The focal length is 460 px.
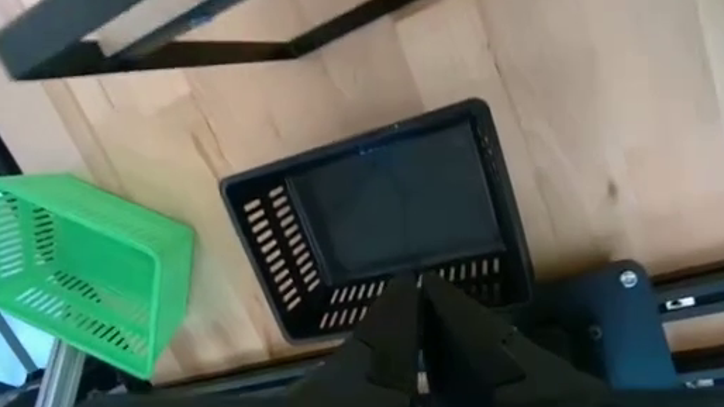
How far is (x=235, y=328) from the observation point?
37.0 centimetres

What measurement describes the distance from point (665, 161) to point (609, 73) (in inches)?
2.23

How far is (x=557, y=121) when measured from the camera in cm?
25.0

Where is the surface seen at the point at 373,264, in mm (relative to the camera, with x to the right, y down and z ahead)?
(8, 41, 310)

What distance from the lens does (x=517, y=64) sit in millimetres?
248

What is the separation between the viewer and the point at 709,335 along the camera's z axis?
25.8 centimetres

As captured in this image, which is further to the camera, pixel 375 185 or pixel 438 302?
pixel 375 185

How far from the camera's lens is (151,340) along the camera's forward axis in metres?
0.319

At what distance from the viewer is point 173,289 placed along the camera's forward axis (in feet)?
1.090

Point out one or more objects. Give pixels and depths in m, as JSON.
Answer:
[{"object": "black basket", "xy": [378, 220], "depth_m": 0.298}]

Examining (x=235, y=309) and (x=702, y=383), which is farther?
(x=235, y=309)

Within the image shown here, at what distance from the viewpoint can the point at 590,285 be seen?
250 millimetres

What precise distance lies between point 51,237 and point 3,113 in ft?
0.349

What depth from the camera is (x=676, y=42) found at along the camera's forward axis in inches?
8.74

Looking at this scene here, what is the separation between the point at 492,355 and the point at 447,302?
0.022 meters

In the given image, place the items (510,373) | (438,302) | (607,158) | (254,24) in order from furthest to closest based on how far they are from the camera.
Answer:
(254,24), (607,158), (438,302), (510,373)

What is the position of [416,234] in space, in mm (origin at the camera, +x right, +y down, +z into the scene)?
(35, 20, 293)

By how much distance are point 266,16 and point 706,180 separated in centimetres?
26.7
